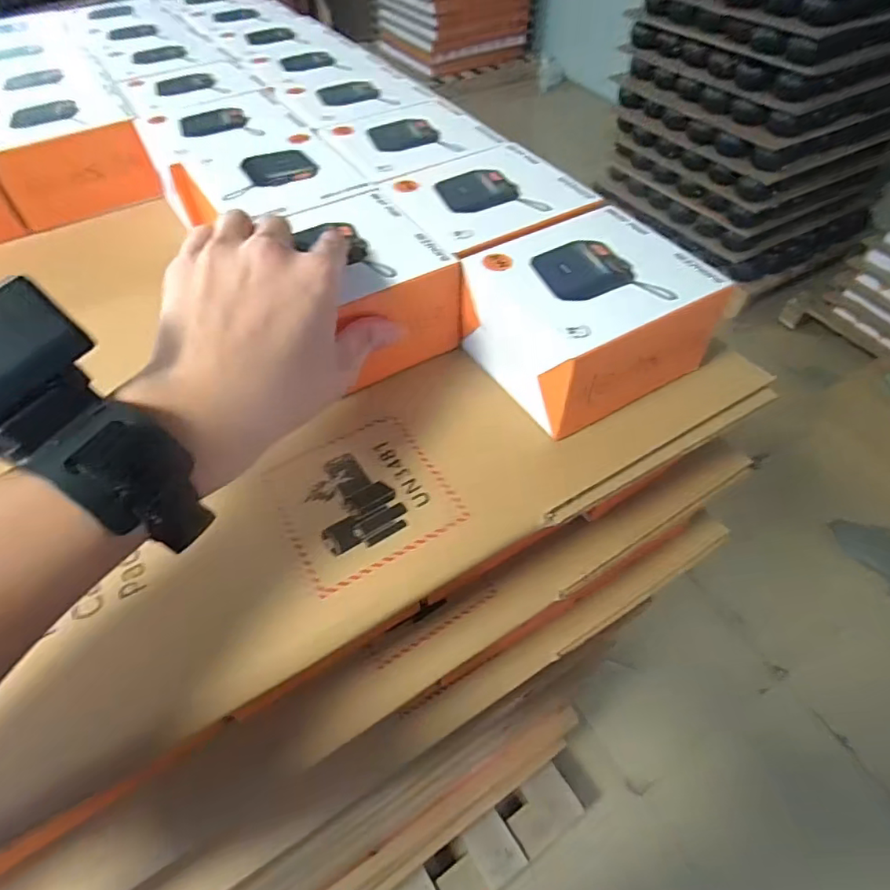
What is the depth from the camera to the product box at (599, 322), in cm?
31.1
